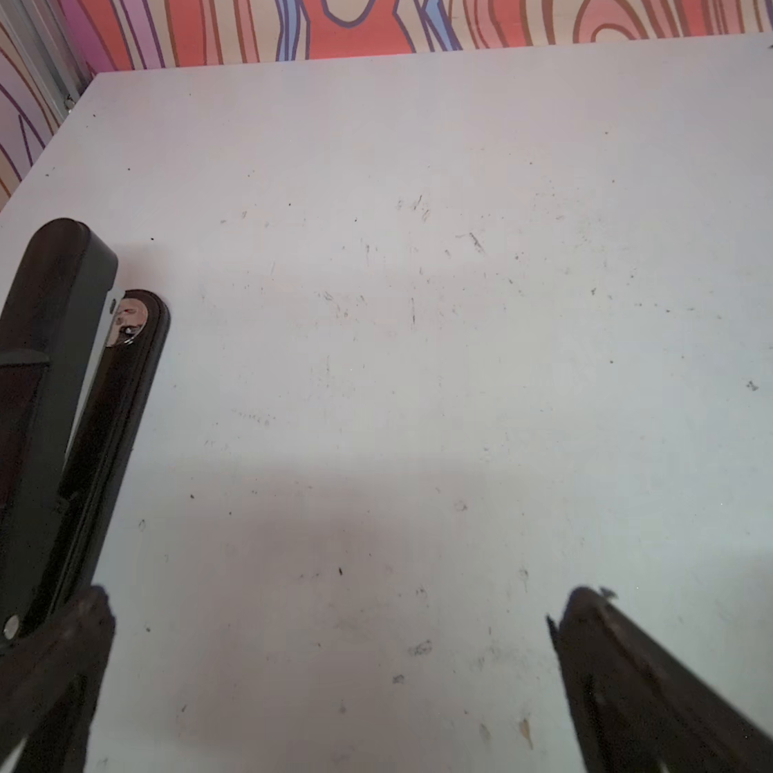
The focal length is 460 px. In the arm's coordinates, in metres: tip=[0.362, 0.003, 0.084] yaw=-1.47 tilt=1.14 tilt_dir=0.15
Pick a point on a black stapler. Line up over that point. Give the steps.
Black stapler: at (39, 433)
Going straight down, the gripper lands at: (354, 661)
Gap right in the image ≈ -0.107 m
Gap up in the image ≈ 0.061 m
Image right, in the arm's axes = (cos(yaw), sin(yaw)) = (cos(-1.47), sin(-1.47)) = (0.101, -0.995)
Image up, in the arm's axes = (-sin(yaw), cos(yaw)) = (0.995, 0.101)
Move = gap right × image right + gap up × image up = -0.107 × (0.101, -0.995) + 0.061 × (0.995, 0.101) = (0.050, 0.113) m
Goal = tip + move = (0.362, 0.003) + (0.050, 0.113) = (0.412, 0.116) m
Length of the move = √(0.050² + 0.113²) = 0.124 m
Lined up before moving (within 0.02 m)? 0.124 ≥ 0.02, so no
